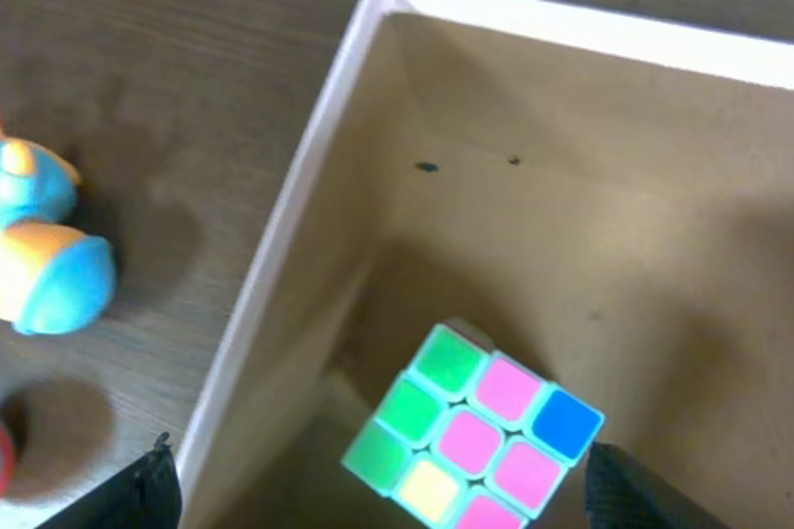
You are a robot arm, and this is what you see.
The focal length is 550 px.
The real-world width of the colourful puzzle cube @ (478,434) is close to 5.5 cm.
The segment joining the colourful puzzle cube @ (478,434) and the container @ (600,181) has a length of 12.1 cm.
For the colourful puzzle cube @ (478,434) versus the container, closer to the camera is the colourful puzzle cube.
